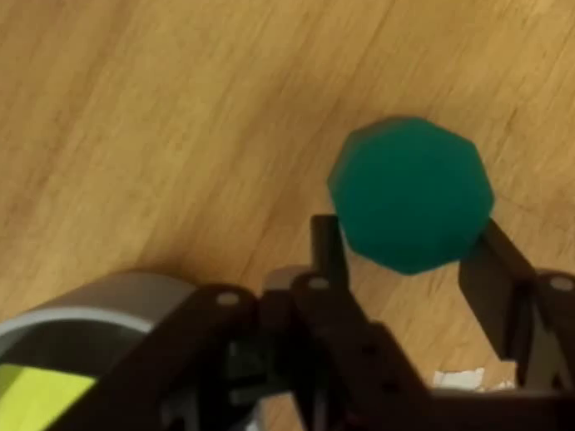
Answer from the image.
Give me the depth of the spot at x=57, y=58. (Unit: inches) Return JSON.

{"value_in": 7.2}

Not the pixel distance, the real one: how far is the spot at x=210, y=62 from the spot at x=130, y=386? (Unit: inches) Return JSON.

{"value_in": 4.4}

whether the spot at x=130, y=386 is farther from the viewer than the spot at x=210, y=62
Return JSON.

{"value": false}

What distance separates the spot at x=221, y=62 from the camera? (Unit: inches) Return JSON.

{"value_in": 7.2}

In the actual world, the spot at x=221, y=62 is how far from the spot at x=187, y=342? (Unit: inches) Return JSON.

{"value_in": 4.0}

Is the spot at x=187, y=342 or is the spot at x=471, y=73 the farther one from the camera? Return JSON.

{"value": "spot at x=471, y=73"}

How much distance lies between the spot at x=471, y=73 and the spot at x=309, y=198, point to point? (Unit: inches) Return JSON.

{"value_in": 2.4}

